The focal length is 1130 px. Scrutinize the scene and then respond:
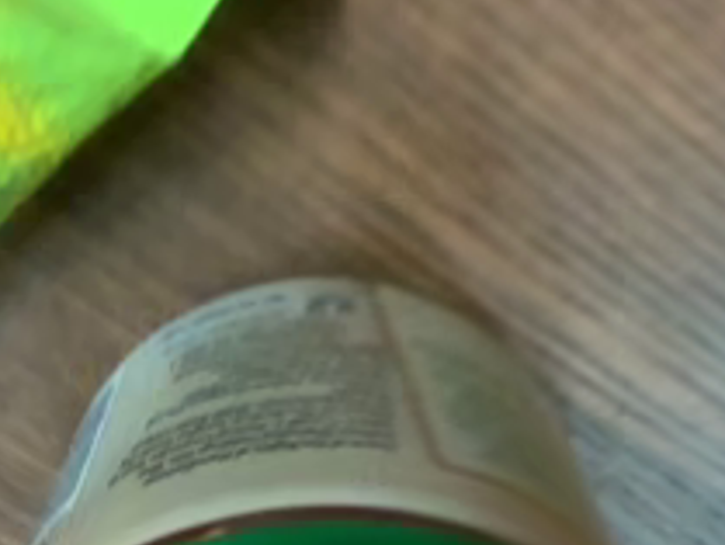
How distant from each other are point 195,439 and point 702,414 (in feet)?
0.272

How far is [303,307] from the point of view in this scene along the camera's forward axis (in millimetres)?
128

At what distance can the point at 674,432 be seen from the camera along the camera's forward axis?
0.156m

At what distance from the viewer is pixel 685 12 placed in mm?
137

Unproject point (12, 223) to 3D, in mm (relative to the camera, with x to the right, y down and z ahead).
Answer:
(-43, -6, 140)

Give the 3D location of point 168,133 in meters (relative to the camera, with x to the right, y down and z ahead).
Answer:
(-0.023, -0.016, 0.138)

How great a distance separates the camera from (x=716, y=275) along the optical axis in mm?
149

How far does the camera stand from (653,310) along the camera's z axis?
0.150 meters

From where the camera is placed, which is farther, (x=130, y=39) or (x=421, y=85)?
(x=421, y=85)

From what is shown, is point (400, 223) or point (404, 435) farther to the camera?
point (400, 223)

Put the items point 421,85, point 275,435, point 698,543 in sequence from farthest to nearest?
point 698,543
point 421,85
point 275,435

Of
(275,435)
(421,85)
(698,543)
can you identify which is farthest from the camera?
(698,543)

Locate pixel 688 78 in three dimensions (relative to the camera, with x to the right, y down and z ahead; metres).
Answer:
(0.040, -0.024, 0.140)

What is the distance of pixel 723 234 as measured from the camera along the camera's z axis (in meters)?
0.147

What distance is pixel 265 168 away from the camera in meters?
0.140

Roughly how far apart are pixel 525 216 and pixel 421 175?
0.015 m

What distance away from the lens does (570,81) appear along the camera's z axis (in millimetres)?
139

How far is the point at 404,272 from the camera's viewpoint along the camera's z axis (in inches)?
5.73

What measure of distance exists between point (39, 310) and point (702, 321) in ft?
0.285

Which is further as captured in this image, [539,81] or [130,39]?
[539,81]

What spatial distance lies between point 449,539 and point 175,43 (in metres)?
0.055

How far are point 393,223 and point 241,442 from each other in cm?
5.2
